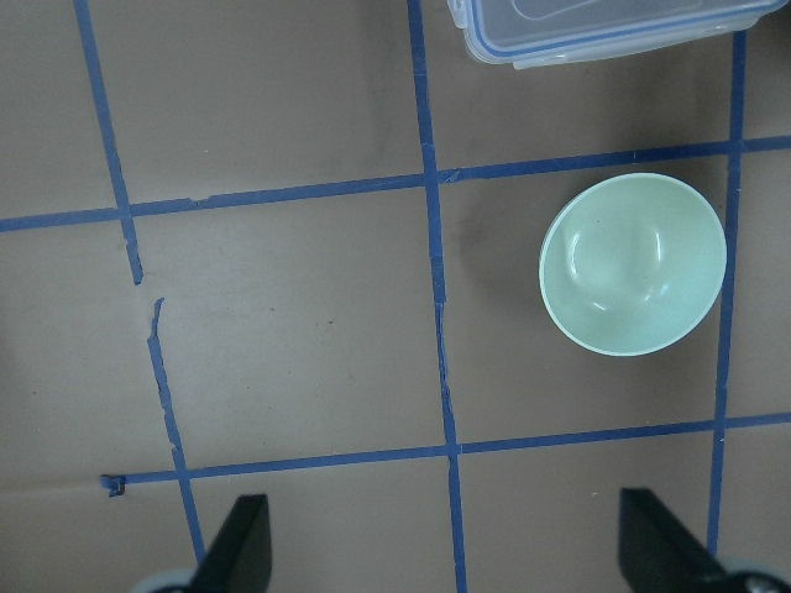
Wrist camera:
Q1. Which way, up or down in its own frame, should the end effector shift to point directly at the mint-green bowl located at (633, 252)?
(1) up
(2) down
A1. 1

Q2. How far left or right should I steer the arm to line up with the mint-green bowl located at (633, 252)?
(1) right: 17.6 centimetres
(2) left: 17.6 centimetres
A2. 1

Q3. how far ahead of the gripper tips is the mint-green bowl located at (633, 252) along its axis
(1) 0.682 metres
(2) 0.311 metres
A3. 2

